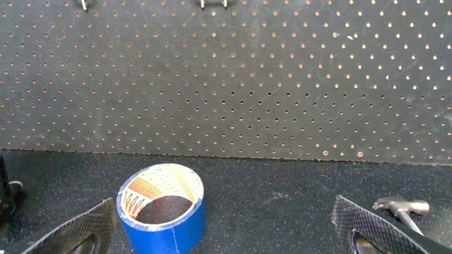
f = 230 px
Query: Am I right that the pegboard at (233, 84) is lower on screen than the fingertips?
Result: No.
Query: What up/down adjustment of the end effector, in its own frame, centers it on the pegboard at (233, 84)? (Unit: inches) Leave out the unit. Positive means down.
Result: 1.0
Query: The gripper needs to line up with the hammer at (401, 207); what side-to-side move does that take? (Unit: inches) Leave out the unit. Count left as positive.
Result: -7.9
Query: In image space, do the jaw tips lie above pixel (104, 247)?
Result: Yes.
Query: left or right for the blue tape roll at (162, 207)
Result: left
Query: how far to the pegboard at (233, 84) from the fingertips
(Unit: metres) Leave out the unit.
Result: 0.243
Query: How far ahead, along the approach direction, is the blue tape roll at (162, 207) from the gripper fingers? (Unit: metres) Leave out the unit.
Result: 0.130
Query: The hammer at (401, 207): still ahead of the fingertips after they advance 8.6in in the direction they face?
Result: No.
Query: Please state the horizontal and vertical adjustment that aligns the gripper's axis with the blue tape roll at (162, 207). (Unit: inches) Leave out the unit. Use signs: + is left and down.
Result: [3.1, 5.7]
